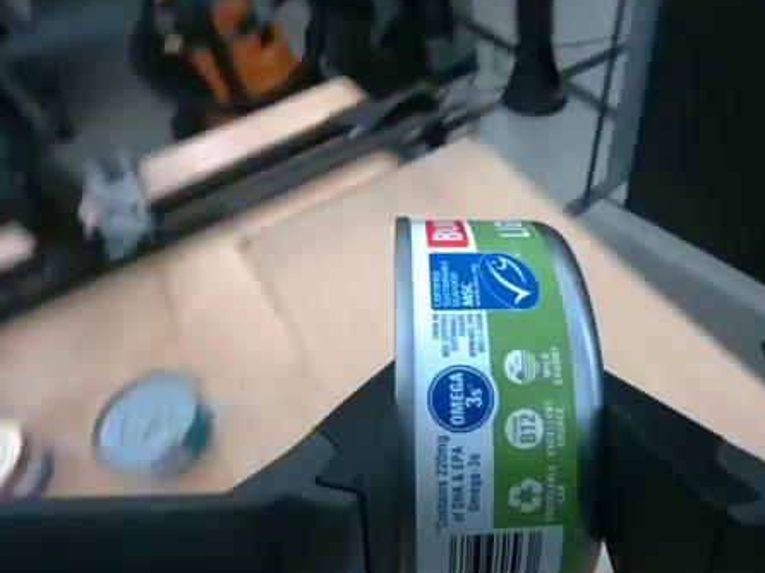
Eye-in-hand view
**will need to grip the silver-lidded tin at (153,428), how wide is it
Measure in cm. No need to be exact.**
The width across the silver-lidded tin at (153,428) works out to 9 cm.

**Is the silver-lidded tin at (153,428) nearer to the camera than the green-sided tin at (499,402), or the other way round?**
Looking at the green-sided tin at (499,402) and the silver-lidded tin at (153,428), what sits nearer the lens is the green-sided tin.

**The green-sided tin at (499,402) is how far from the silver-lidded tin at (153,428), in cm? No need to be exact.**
The segment joining the silver-lidded tin at (153,428) and the green-sided tin at (499,402) has a length of 45 cm.

